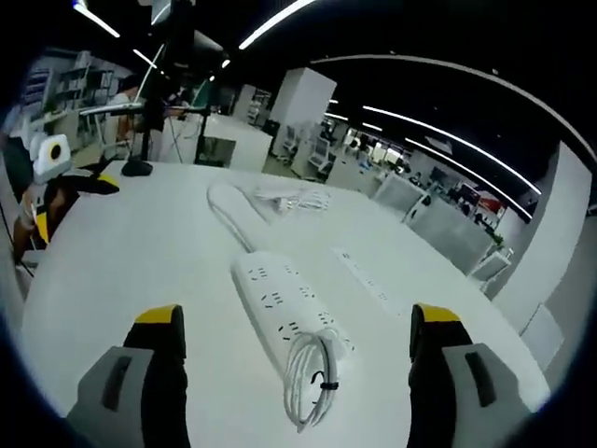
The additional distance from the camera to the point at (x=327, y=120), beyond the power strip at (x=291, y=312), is 183.1 inches.
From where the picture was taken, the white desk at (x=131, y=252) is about 8.6 inches away.
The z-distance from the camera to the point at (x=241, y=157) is 81.0 inches.
